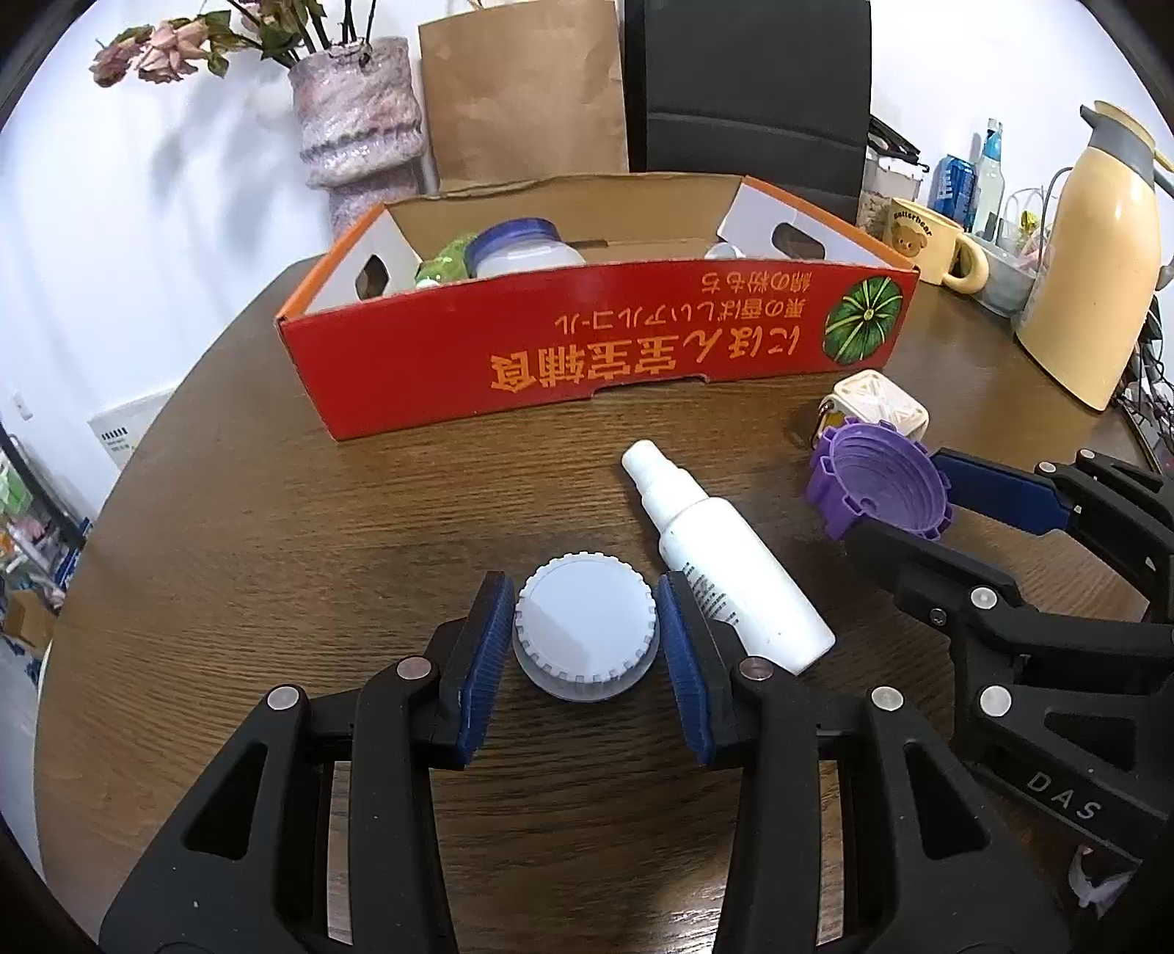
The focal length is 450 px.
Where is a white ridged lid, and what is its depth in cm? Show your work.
Location: (585, 617)
Edges: (514, 632), (655, 621)
Apparent size = √((655 − 514)² + (632 − 621)²) = 141 px
True size ≈ 3.5 cm
Depth = focal length × true size / apparent size = 450 × 3.5 / 141 = 11.2 cm
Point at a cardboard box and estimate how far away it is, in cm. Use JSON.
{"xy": [646, 310], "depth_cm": 17.9}
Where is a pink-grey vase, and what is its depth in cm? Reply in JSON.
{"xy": [356, 107], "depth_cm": 26.8}
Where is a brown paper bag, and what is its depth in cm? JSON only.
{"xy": [523, 84], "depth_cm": 32.1}
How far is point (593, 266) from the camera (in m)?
0.16
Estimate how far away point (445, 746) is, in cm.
6.2
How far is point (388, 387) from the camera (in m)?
0.18
